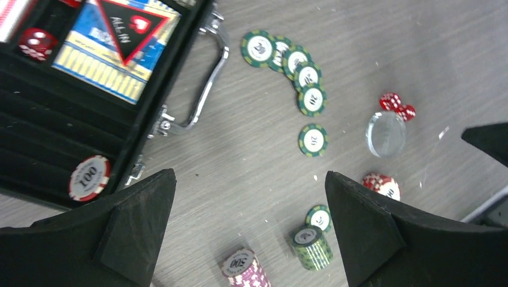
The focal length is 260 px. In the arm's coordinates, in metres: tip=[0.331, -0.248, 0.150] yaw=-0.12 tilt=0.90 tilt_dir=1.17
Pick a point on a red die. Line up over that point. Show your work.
Red die: at (38, 42)
Spot straight below the gripper: (208, 158)
Error right in the image ≈ -0.136 m
Error up in the image ≈ 0.095 m
Image right, in the arm's axes = (cos(yaw), sin(yaw)) = (cos(-0.12), sin(-0.12)) = (0.993, -0.120)
Image up, in the arm's axes = (-sin(yaw), cos(yaw)) = (0.120, 0.993)
Move = error right × image right + error up × image up = -0.136 × (0.993, -0.120) + 0.095 × (0.120, 0.993) = (-0.124, 0.111) m
New position = tip + move = (0.331, -0.248) + (-0.124, 0.111) = (0.207, -0.137) m
Distance to move = √((-0.124)² + 0.111²) = 0.166 m
Already lined up (within 0.02 m)? 0.166 ≥ 0.02, so no
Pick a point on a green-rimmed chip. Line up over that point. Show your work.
Green-rimmed chip: at (313, 139)
Spot straight below the gripper: (208, 158)
Error right in the image ≈ 0.126 m
Error up in the image ≈ 0.021 m
Image right, in the arm's axes = (cos(yaw), sin(yaw)) = (cos(-0.12), sin(-0.12)) = (0.993, -0.120)
Image up, in the arm's axes = (-sin(yaw), cos(yaw)) = (0.120, 0.993)
Move = error right × image right + error up × image up = 0.126 × (0.993, -0.120) + 0.021 × (0.120, 0.993) = (0.128, 0.006) m
New position = tip + move = (0.331, -0.248) + (0.128, 0.006) = (0.459, -0.242) m
Distance to move = √(0.128² + 0.006²) = 0.128 m
Already lined up (within 0.02 m)? 0.128 ≥ 0.02, so no
